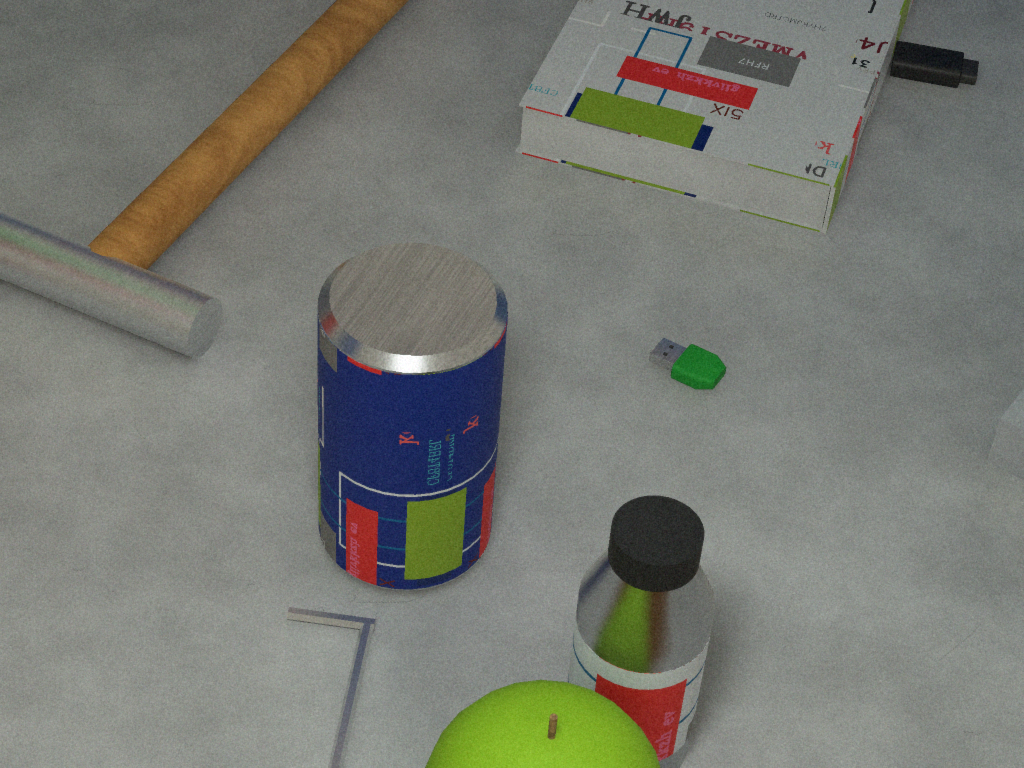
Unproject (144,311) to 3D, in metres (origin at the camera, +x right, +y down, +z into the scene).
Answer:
(-0.149, -0.029, 0.889)

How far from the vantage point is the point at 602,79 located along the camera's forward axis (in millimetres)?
1007

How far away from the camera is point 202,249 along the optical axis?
3.114 feet

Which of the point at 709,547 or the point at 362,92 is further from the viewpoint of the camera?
the point at 362,92

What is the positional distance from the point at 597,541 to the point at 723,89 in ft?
0.87

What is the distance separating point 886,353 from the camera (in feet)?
3.04

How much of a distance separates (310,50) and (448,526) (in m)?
0.31

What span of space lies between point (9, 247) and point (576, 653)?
324 millimetres

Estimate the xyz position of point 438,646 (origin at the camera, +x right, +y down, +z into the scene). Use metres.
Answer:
(-0.027, 0.096, 0.802)

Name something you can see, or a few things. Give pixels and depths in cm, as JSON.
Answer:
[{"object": "plug", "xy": [932, 65], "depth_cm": 106.0}, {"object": "USB stick", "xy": [689, 364], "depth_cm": 90.4}]

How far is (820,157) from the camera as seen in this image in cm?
97.5

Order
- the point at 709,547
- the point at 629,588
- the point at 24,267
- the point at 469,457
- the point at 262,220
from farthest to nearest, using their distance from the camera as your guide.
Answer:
the point at 262,220
the point at 24,267
the point at 709,547
the point at 469,457
the point at 629,588

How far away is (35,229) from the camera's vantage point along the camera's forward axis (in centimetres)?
91.3

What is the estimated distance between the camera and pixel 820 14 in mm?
1054

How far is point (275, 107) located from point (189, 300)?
5.45 inches

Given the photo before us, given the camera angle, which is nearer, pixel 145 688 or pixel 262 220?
pixel 145 688

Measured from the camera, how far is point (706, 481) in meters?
0.87

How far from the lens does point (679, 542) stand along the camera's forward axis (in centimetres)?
69.6
